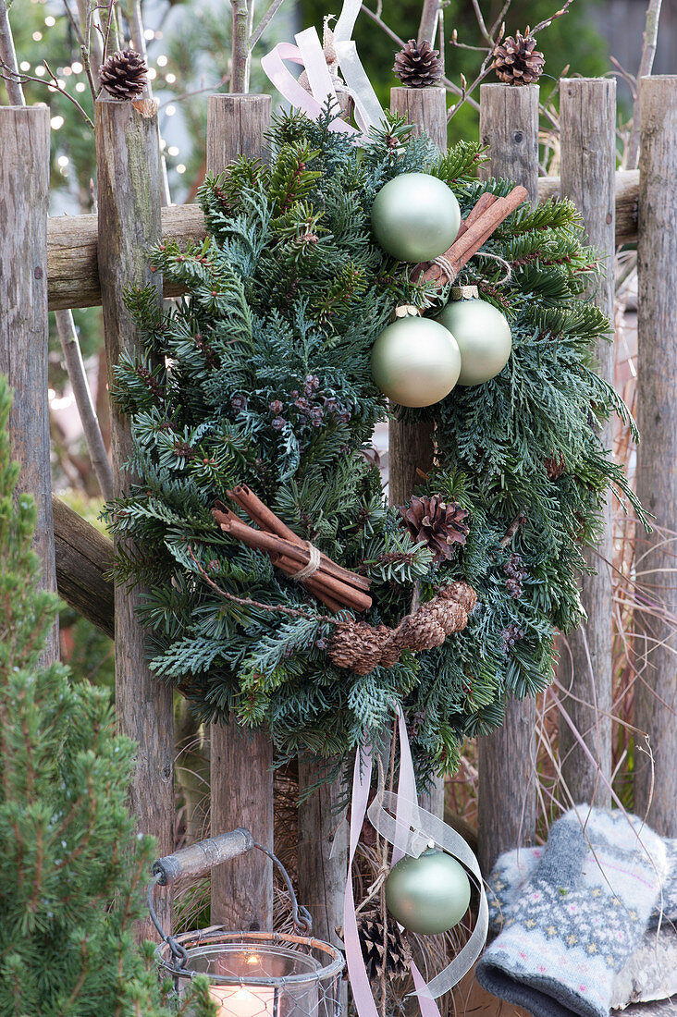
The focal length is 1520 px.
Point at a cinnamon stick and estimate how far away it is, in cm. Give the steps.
Pixel: (293, 556)
Opposite edges: (212, 510), (371, 604)
Size in pixels = sqrt((371 - 212)**2 + (604 - 510)**2) = 185 px
Physical size ~ 11.9 cm
Depth = focal length * physical size / size in pixels = 1520 * 11.9 / 185 = 97.8 cm
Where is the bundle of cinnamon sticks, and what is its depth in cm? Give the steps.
Pixel: (293, 553)
Opposite edges: (218, 502), (366, 608)
Size in pixels = sqrt((366 - 218)**2 + (608 - 502)**2) = 182 px
Physical size ~ 11.9 cm
Depth = focal length * physical size / size in pixels = 1520 * 11.9 / 182 = 99.4 cm
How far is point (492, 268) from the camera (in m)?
1.08
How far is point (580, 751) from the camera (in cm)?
132.9
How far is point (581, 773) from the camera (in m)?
1.33
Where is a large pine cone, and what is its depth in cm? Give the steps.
Pixel: (436, 525)
Opposite edges: (410, 502), (461, 545)
Size in pixels = sqrt((461 - 410)**2 + (545 - 502)**2) = 67 px
Physical size ~ 4.5 cm
Depth = focal length * physical size / size in pixels = 1520 * 4.5 / 67 = 102.1 cm
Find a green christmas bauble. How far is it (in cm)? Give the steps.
Pixel: (415, 361)
Opposite edges: (383, 331), (448, 394)
Size in pixels = sqrt((448 - 383)**2 + (394 - 331)**2) = 91 px
Physical size ~ 5.9 cm
Depth = focal length * physical size / size in pixels = 1520 * 5.9 / 91 = 98.5 cm
